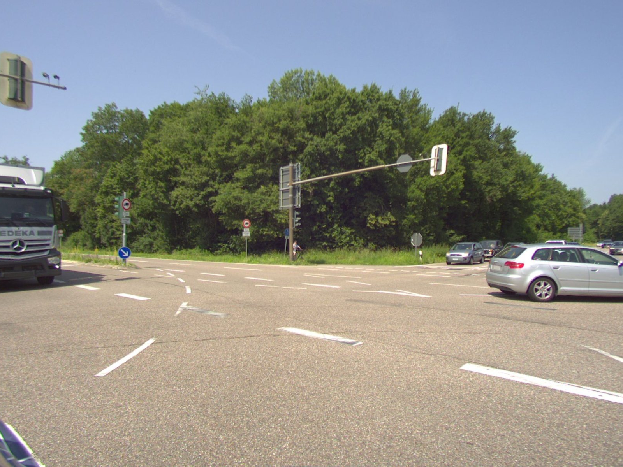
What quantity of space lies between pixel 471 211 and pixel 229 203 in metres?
35.3

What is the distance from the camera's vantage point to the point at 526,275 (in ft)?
31.8

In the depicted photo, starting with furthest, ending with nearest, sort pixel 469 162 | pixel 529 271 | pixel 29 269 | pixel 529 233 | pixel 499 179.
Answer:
pixel 529 233, pixel 499 179, pixel 469 162, pixel 29 269, pixel 529 271

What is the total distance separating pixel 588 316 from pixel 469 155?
128 feet

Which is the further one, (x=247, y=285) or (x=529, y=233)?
(x=529, y=233)

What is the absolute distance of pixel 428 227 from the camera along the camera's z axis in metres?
47.1

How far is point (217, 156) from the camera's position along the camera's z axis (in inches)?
1419

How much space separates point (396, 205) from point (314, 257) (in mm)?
11155

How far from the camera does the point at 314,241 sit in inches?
1450

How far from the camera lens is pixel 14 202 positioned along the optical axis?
1271 centimetres

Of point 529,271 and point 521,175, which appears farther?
point 521,175

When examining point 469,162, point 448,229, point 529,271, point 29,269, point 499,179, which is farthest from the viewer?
point 448,229

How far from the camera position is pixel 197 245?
4277cm

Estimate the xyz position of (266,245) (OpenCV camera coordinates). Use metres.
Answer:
(-4.60, 1.21, 39.33)

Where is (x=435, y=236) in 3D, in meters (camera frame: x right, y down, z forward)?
(14.47, 0.28, 45.66)

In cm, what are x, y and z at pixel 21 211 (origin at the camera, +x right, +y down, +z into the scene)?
(-947, -71, 1242)

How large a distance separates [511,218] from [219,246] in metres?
44.7

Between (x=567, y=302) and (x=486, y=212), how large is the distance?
47.3 m

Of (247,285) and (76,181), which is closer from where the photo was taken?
(247,285)

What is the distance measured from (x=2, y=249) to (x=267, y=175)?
81.8ft

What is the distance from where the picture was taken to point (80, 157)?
65.3 metres

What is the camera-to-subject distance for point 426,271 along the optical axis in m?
20.5

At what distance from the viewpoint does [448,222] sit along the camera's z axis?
51440 millimetres
